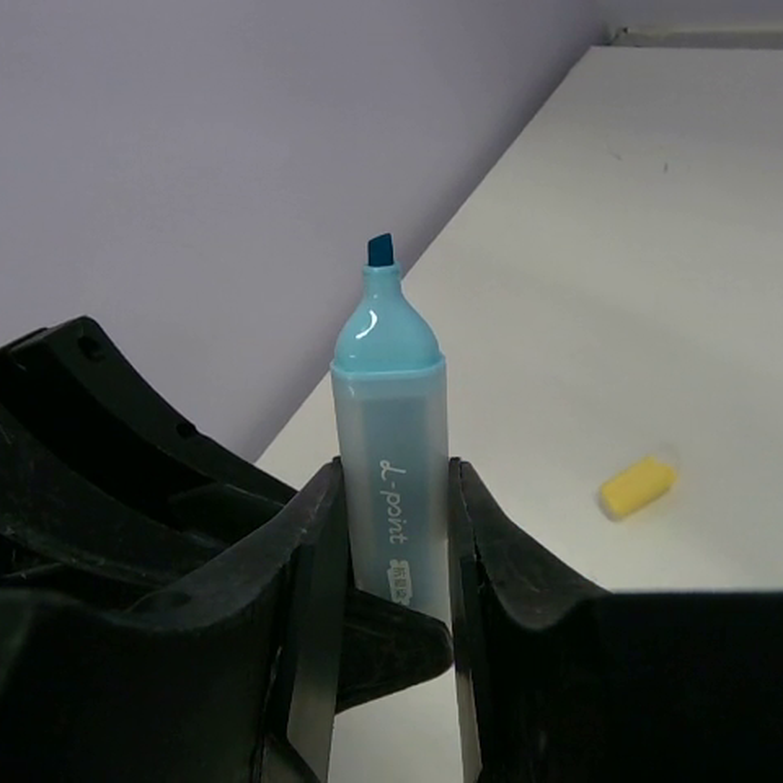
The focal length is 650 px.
**Question:** depth from camera for the blue marker
Answer in centimeters. Answer in a sentence.
**Answer:** Looking through the camera, the blue marker is about 13.0 centimeters away.

**Question:** Any idea how wide the yellow eraser is? Answer in centimeters. Answer in a sentence.
**Answer:** The yellow eraser measures 2.4 centimeters across.

**Question:** How long would the yellow eraser be if I held it up to a ruler? Answer in centimeters. Answer in a sentence.
**Answer:** The span of the yellow eraser along its longest direction is 4.7 centimeters.

**Question:** How long do you think the blue marker is? Answer in centimeters. Answer in a sentence.
**Answer:** In the real world, the longest dimension of the blue marker is about 8.3 centimeters.

**Question:** Check whether the blue marker measures more than 5 centimeters from side to side. Answer yes or no.
**Answer:** no

